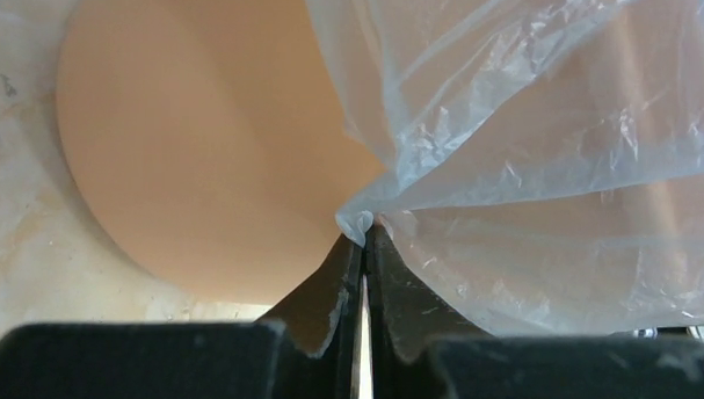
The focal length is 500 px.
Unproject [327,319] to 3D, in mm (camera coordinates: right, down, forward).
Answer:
(-4, 19, 82)

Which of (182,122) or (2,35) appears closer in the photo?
(182,122)

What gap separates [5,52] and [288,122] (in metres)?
0.146

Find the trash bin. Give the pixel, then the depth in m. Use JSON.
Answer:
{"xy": [201, 150], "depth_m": 0.196}

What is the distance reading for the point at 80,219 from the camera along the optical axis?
241 millimetres

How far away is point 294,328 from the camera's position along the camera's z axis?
0.256 feet

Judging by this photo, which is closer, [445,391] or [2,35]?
[445,391]

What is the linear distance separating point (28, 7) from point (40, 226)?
4.09 inches

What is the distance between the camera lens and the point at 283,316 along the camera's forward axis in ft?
0.277

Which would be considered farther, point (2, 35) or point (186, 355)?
point (2, 35)

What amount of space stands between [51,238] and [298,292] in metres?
0.183

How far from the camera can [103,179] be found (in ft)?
0.734

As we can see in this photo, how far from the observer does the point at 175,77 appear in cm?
18.7

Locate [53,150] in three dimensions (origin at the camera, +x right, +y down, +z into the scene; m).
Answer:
(-0.139, -0.023, 0.235)

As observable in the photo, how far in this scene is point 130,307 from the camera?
255 millimetres

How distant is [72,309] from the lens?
0.232 meters

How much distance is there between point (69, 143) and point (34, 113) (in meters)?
0.024

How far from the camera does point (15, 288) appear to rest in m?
0.215
